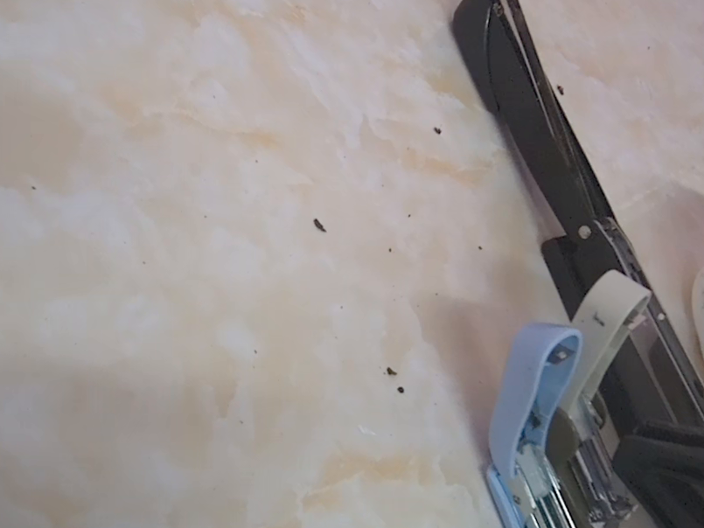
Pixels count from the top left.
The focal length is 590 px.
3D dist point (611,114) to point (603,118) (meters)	0.012
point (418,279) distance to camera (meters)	0.264
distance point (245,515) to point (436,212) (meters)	0.163
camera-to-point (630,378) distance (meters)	0.294
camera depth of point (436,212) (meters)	0.288
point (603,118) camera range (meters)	0.411
